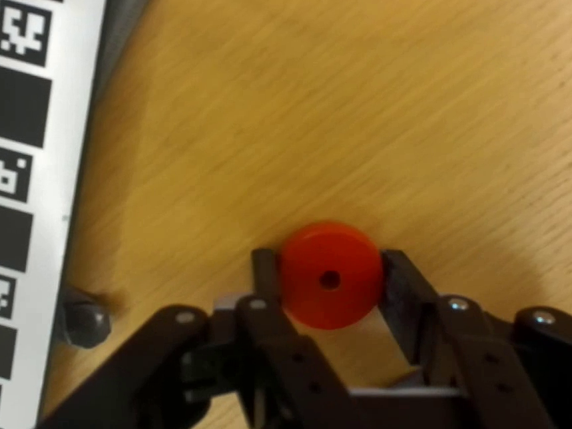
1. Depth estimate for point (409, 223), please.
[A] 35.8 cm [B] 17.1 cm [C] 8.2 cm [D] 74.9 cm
B
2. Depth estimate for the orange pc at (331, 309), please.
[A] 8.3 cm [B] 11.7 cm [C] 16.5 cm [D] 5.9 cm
C
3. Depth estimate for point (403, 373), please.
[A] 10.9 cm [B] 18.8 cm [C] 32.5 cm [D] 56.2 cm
B
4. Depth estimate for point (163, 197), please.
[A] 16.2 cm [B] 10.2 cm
A
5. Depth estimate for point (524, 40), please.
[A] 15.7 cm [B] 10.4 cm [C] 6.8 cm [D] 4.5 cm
A
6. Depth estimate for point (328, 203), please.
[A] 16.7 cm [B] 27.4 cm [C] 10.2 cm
A
